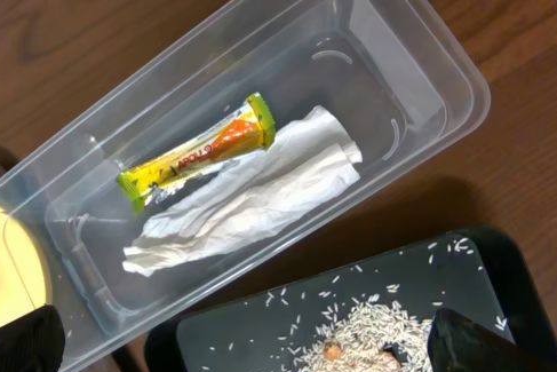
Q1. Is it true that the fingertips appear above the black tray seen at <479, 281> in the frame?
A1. no

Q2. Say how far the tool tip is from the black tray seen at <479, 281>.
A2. about 247 mm

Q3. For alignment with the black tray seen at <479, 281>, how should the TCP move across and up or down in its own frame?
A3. right 173 mm, then down 91 mm

